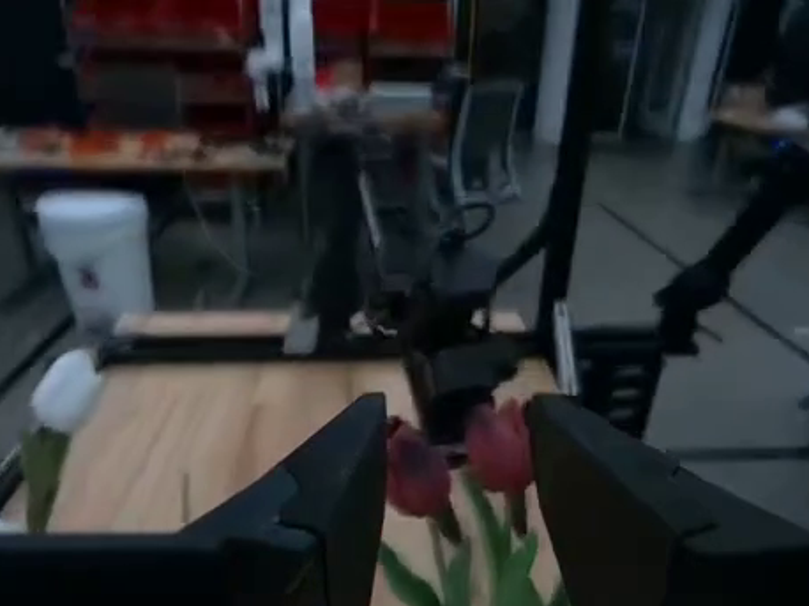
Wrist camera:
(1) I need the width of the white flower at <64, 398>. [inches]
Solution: 1.3 inches
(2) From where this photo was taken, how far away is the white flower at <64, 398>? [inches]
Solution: 13.3 inches
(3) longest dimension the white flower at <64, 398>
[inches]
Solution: 1.9 inches
